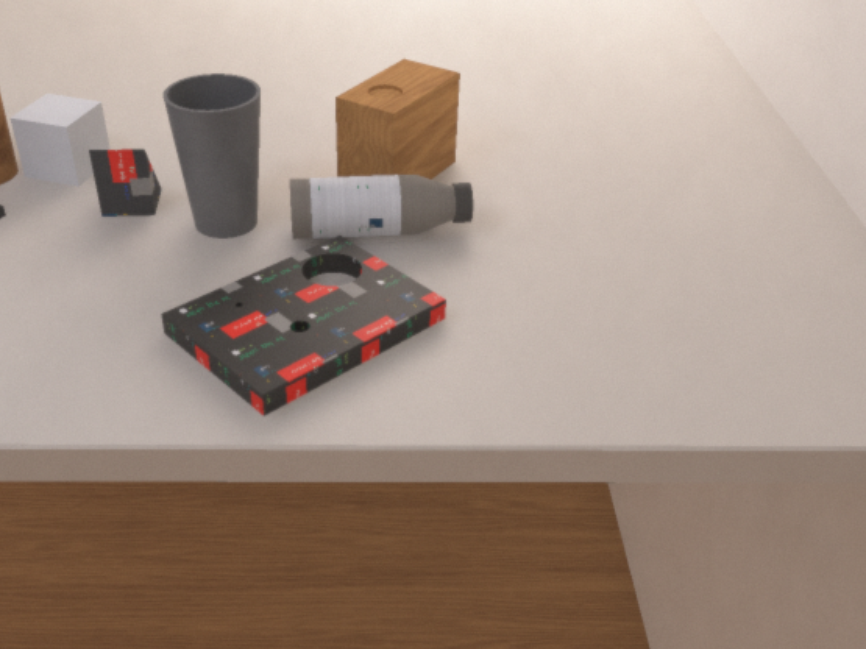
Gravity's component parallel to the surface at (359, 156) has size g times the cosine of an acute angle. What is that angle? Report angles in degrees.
~0°
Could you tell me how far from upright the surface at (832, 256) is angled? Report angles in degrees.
~90°
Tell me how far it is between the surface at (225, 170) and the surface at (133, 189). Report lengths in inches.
~3.7 in
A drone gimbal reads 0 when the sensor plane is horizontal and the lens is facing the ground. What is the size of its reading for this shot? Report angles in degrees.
~54°
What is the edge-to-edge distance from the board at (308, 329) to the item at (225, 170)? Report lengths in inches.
~2.7 in
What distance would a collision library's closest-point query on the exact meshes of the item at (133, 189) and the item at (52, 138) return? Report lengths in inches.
~1.1 in
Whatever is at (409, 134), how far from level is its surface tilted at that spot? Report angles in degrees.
~90°
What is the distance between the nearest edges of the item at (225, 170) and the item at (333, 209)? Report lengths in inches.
~0.9 in
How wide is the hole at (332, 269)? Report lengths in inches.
~1.7 in
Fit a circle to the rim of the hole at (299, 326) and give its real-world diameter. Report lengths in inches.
~0.5 in
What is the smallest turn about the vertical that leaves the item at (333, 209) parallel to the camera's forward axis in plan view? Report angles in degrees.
~81°
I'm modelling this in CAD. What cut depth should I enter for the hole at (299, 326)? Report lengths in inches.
~0.3 in
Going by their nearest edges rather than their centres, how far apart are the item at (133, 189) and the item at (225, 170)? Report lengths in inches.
~1.1 in
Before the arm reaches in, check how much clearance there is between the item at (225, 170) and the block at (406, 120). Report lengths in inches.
~2.7 in
